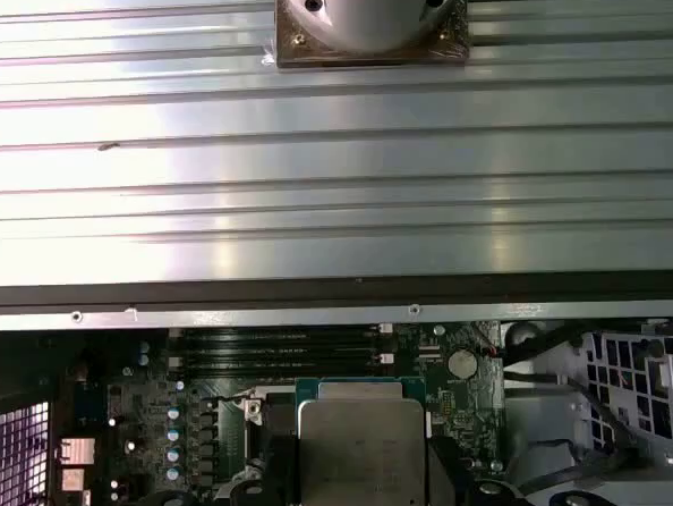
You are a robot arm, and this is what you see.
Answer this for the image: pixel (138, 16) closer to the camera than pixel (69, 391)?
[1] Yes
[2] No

[2]

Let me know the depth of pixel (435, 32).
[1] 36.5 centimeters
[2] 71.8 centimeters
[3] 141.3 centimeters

[1]

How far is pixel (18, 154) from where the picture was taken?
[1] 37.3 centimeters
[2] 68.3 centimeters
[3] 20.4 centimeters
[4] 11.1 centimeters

[1]

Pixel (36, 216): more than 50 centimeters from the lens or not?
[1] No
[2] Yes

[1]

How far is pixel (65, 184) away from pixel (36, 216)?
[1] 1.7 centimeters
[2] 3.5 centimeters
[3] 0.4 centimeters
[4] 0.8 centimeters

[2]

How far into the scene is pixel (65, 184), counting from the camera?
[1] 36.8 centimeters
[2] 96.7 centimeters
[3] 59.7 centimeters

[1]

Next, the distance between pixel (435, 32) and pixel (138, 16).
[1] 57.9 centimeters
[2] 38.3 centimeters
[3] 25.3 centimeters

[3]

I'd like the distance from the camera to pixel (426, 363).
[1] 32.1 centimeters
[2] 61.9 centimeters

[1]

